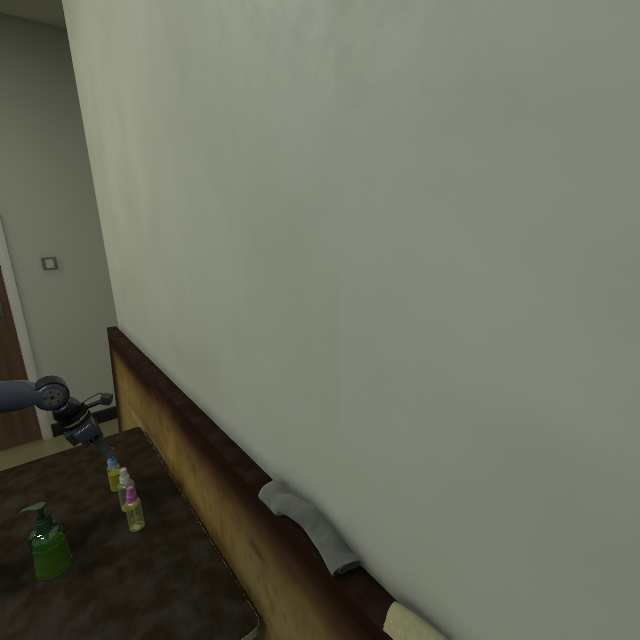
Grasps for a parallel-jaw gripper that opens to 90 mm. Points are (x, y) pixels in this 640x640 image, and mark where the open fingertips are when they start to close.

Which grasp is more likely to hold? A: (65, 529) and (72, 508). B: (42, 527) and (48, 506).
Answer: B

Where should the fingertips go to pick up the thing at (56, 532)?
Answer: [[32, 527], [56, 512]]

